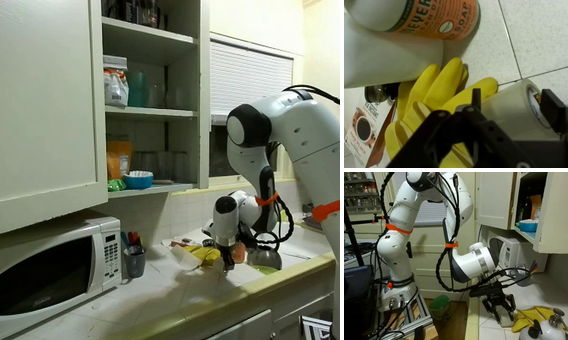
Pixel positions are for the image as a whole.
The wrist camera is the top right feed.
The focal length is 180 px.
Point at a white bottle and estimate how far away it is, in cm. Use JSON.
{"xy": [375, 55], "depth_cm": 16.5}
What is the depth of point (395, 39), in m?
0.177
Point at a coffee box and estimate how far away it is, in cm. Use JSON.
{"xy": [364, 128], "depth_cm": 34.1}
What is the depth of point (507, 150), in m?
0.078
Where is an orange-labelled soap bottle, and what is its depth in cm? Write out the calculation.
Position in the image: (434, 13)
Edges: (350, 15), (478, 15)
Size in the image = 478 - 350 = 128 px
Actual size ~ 12.1 cm
Depth = focal length * actual size / size in the image = 180 * 12.1 / 128 = 17.0 cm
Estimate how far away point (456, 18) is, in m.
0.179
